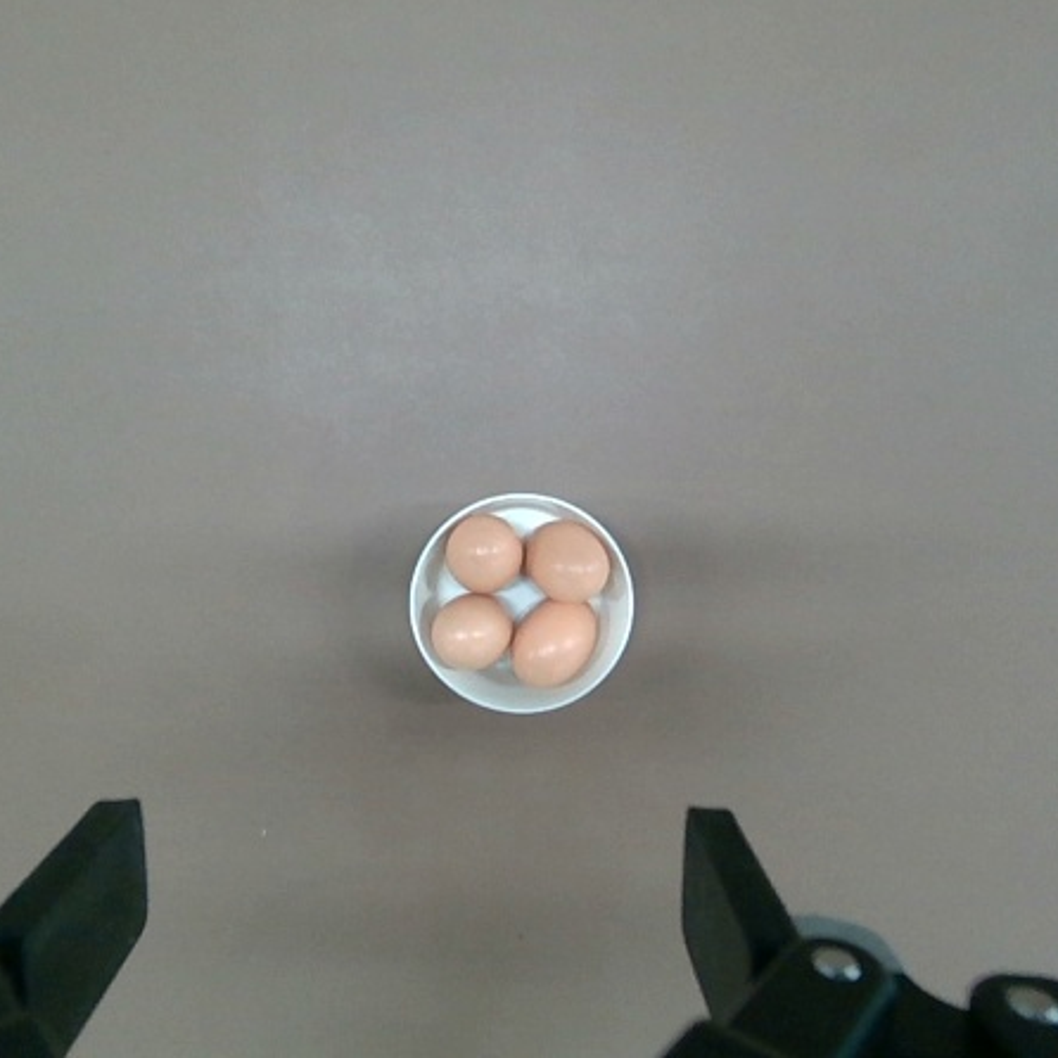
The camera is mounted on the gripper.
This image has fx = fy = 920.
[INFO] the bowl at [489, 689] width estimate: 121 mm.
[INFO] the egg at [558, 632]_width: 43 mm.
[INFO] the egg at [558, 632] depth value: 493 mm.
